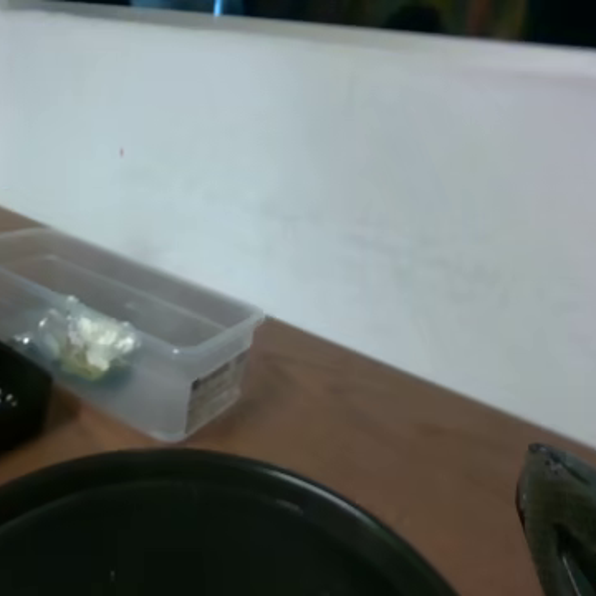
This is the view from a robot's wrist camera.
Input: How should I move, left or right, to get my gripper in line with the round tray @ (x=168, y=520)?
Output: left
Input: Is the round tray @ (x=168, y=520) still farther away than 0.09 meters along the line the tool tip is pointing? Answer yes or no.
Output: Yes.
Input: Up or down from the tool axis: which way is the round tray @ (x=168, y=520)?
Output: Down.
